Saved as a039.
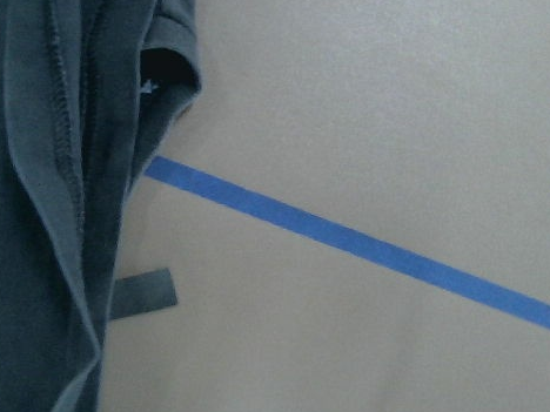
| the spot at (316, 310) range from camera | 22.3 cm |
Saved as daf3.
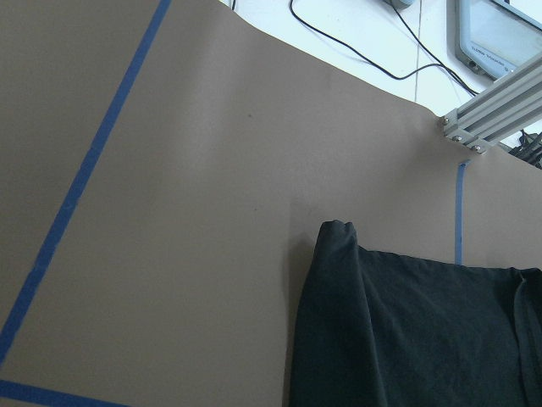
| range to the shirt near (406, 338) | 38.6 cm |
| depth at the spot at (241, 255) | 35.5 cm |
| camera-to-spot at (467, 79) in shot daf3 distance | 75.5 cm |
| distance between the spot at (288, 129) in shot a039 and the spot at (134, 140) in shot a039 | 6.2 cm |
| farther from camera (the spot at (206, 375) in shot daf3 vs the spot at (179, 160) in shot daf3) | The spot at (179, 160) in shot daf3 |
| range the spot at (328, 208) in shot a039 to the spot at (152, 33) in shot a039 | 9.8 cm |
